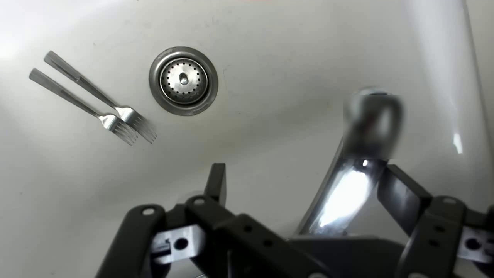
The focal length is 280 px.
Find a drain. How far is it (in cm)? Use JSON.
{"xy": [182, 72], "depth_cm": 47.2}
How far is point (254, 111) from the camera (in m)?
0.490
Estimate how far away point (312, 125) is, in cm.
49.1
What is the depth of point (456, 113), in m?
0.334
